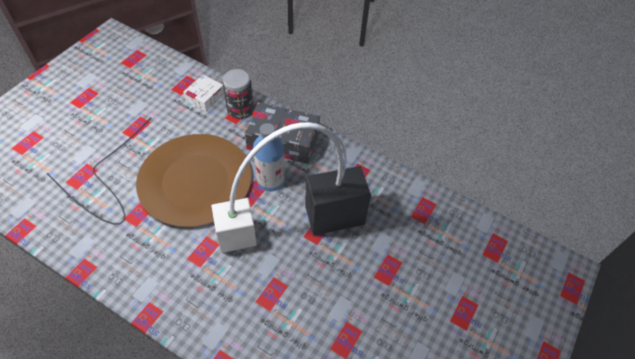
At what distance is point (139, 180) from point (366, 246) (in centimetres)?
52.9

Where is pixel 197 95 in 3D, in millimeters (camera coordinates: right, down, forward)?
(-299, -212, 1297)

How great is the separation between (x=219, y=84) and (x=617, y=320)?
1009mm

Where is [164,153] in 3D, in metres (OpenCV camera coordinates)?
(-0.358, -0.061, 1.219)

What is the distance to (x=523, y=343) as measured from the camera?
3.278 ft

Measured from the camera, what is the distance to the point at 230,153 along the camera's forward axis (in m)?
1.225

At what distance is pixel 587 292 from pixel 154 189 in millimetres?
961

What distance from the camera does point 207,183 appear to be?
1.185m

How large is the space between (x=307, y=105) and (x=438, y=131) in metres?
0.626

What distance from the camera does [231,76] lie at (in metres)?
1.229

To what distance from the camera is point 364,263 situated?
1.088 metres

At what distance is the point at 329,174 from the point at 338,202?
0.217ft

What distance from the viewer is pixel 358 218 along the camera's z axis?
110.6cm

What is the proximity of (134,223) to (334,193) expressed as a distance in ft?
1.456

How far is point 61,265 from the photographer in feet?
3.493

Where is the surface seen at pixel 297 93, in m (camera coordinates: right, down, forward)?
(-0.094, -0.414, 2.474)

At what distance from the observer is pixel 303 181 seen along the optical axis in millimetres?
1201

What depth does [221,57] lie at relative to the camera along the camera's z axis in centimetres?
259.5
